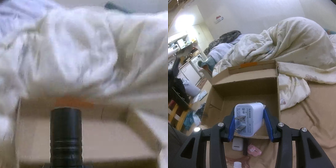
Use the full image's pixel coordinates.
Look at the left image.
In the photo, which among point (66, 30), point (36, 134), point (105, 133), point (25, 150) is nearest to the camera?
point (25, 150)

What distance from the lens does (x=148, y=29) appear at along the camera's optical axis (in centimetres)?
58.8

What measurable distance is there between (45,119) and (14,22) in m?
0.51

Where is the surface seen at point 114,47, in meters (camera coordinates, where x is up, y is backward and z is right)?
(0.127, -0.629, 0.104)

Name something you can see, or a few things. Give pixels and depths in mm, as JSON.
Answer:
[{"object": "black flashlight", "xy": [66, 155], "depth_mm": 106}, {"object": "open cardboard box", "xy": [90, 137], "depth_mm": 400}]

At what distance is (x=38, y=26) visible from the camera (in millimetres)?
583

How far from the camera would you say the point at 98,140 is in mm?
389

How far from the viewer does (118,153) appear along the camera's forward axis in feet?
1.16

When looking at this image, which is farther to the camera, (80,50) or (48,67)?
(80,50)

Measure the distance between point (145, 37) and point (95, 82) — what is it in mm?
232

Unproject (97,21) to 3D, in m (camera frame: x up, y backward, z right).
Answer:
(0.235, -0.682, 0.053)

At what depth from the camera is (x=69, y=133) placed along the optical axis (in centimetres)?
11.2

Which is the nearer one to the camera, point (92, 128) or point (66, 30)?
point (92, 128)

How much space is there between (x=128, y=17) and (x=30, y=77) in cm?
45.3

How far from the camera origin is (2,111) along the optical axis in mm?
404

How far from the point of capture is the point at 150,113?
0.57 metres

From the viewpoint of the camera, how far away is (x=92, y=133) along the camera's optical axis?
0.42 metres

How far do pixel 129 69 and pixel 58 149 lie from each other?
20.33 inches
